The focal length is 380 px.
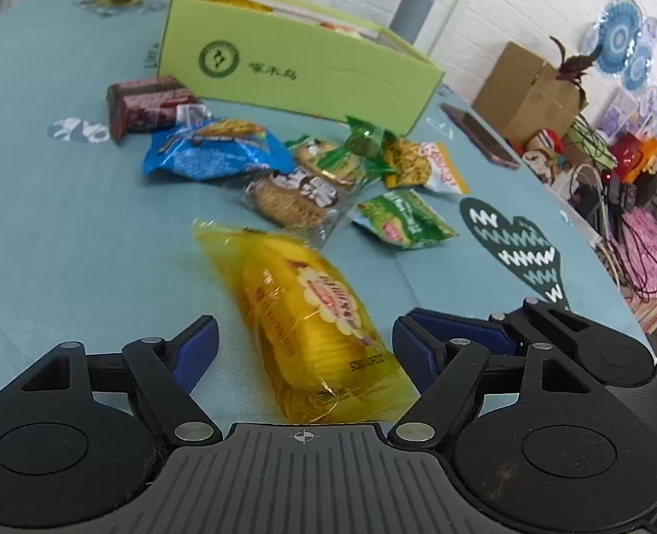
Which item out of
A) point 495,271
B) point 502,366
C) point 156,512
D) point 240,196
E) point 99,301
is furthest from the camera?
point 495,271

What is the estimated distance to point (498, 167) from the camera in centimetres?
47.7

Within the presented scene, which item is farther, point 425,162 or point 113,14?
point 113,14

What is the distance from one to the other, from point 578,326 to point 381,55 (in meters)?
0.284

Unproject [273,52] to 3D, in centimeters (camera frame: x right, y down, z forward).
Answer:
(-4.6, -18.3, 28.1)

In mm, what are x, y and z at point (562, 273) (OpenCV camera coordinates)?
(254, 13, 351)

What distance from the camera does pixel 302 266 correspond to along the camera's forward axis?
14.7cm

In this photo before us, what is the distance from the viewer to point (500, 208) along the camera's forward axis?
385 mm

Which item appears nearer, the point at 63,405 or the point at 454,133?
the point at 63,405

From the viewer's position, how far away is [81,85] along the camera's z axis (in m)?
0.246

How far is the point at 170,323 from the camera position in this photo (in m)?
0.162

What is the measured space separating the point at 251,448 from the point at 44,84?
1.137ft

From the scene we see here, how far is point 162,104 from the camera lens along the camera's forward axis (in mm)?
225

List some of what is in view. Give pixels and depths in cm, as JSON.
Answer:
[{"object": "yellow snack packet", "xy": [316, 317], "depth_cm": 13.1}, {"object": "open green box", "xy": [301, 65], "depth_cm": 29.8}, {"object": "teal tablecloth", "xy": [24, 221], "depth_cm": 15.4}, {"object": "blue packet", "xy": [221, 150], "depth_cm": 21.4}, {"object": "phone", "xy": [478, 135], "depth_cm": 50.7}, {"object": "maroon packet", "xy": [145, 105], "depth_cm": 21.5}]

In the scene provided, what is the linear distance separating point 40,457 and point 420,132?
467mm

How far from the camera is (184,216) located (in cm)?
20.5

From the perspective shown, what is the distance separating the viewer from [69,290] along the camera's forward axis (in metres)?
0.147

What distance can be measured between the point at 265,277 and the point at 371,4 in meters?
0.766
